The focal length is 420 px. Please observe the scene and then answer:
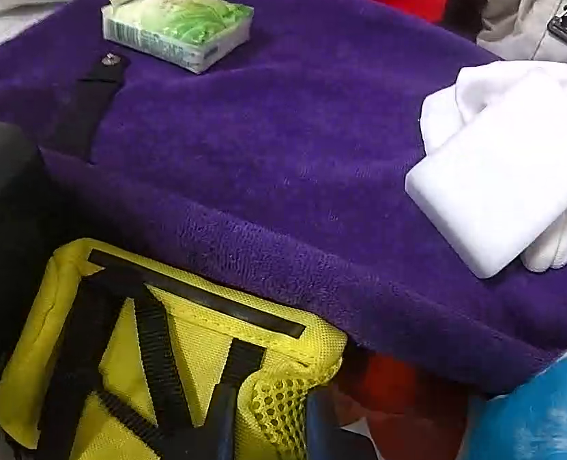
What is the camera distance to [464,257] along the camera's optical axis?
148mm

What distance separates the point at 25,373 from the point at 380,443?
0.114m

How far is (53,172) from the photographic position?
12.0 cm

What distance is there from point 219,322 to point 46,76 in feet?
0.549

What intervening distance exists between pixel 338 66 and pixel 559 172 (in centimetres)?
14.1

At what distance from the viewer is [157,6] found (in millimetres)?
207

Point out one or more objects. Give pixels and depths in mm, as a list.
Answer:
- purple towel (297, 156): 185 mm
- yellow pouch (153, 374): 113 mm

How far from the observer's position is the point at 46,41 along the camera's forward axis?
192 millimetres

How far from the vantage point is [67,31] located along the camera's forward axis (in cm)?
20.3

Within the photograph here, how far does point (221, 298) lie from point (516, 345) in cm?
9.1

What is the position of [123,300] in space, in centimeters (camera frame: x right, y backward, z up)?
(-5.0, -12.3, -2.1)

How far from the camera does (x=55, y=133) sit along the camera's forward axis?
17.6 centimetres

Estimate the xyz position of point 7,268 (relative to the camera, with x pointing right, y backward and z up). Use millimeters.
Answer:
(-83, -107, -9)

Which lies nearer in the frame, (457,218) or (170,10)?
(457,218)

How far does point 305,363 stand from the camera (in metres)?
0.118

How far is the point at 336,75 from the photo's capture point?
0.227 meters

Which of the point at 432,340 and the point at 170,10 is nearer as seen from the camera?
the point at 432,340

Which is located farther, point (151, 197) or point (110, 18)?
point (110, 18)
